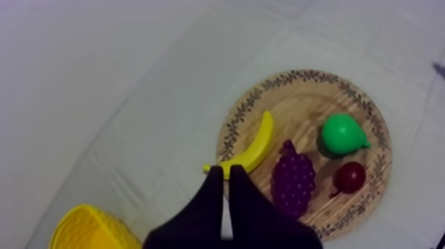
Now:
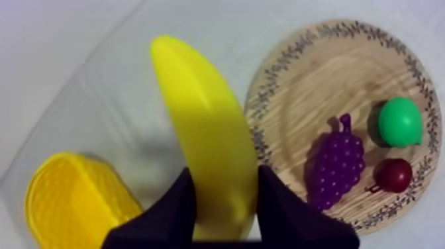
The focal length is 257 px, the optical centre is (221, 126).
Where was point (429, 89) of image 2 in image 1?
[366, 102]
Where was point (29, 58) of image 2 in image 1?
[50, 138]
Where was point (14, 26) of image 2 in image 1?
[38, 112]
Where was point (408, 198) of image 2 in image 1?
[372, 193]
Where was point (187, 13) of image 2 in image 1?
[166, 95]
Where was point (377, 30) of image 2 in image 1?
[310, 72]
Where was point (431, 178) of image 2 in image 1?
[390, 171]
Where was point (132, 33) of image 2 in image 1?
[128, 116]
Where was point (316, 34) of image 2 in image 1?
[261, 89]
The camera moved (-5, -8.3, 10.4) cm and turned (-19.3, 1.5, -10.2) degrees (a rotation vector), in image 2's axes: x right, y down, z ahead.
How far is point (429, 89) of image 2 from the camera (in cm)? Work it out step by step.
Same point in image 1: (366, 102)
Lens distortion: too large to triangulate
Estimated depth ≈ 31.2 cm
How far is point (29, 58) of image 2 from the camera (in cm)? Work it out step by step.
Same point in image 1: (50, 138)
Lens distortion: too large to triangulate
Estimated depth ≈ 33.7 cm
